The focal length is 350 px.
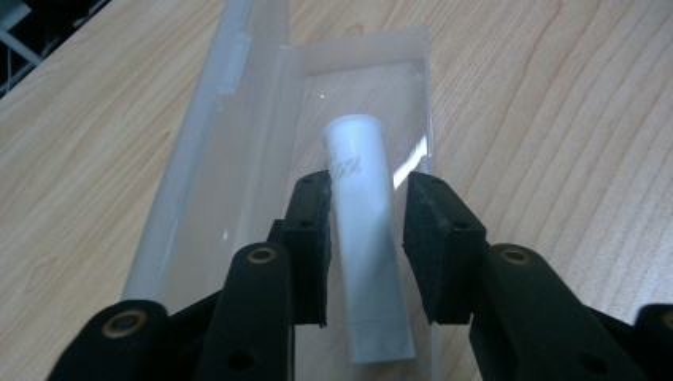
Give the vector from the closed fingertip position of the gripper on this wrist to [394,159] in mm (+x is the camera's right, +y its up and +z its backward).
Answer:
(17, 22, -43)

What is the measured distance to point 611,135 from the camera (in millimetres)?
135

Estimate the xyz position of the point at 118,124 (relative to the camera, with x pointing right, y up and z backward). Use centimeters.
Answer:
(-14.4, 4.4, -22.5)

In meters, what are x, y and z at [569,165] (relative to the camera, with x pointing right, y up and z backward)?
(0.091, 0.010, -0.134)

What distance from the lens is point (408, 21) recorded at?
194 mm

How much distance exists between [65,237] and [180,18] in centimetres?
17.7

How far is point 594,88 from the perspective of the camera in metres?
0.145

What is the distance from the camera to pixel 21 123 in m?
0.258

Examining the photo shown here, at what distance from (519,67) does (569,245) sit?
8.6 cm

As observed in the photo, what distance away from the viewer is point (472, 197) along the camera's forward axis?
139 mm

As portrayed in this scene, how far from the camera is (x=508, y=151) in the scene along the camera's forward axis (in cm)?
14.3

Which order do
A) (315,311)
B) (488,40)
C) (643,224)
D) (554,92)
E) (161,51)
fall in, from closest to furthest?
(315,311), (643,224), (554,92), (488,40), (161,51)

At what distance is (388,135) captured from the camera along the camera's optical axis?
0.535ft

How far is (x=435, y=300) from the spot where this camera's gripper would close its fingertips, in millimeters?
41

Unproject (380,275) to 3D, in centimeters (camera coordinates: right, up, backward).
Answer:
(1.2, -2.3, -9.3)

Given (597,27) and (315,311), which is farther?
(597,27)

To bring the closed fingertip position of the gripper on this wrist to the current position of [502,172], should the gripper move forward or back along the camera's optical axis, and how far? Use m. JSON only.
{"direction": "forward", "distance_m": 0.026}

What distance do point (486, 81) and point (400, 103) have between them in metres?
0.041

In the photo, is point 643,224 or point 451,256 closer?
point 451,256

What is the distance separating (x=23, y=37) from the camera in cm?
130.5

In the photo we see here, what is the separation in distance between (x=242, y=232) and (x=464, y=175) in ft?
0.334

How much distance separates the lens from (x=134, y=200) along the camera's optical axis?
19.0cm

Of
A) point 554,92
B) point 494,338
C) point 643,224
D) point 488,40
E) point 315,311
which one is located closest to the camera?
point 494,338

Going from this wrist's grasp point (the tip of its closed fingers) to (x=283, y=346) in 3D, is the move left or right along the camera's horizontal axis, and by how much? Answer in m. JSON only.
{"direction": "left", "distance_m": 0.017}

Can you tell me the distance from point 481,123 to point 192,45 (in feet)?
0.663

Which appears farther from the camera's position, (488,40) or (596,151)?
(488,40)

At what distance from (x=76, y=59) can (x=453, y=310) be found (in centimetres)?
33.9
